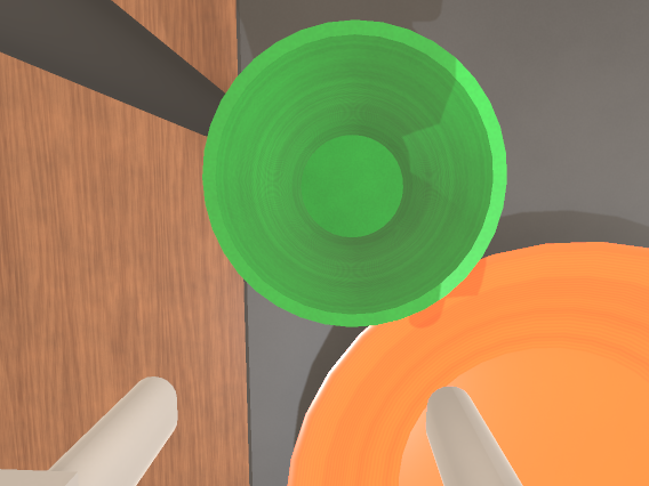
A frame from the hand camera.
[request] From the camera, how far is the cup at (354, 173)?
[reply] approx. 170 millimetres
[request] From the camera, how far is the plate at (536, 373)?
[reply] approx. 174 millimetres
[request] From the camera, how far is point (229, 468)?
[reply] approx. 873 millimetres
